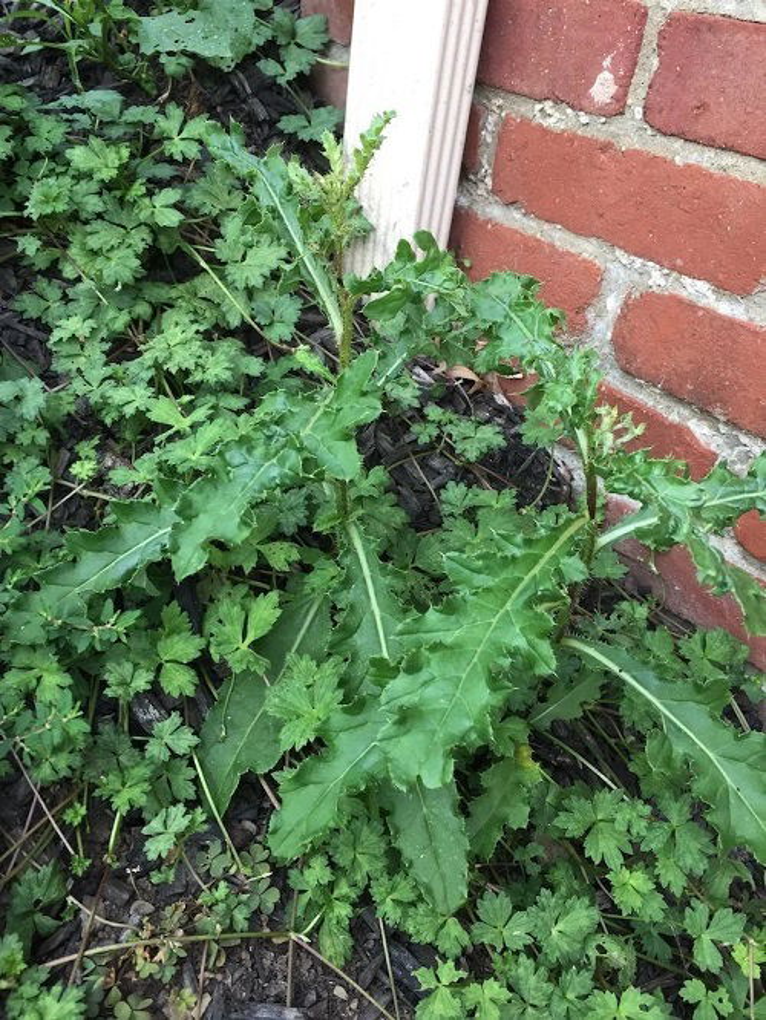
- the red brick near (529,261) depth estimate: 1066 mm
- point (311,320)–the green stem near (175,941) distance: 522 mm
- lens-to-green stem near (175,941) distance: 850 mm
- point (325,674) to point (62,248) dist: 436 mm
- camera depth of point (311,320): 1130 mm
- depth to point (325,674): 893 mm
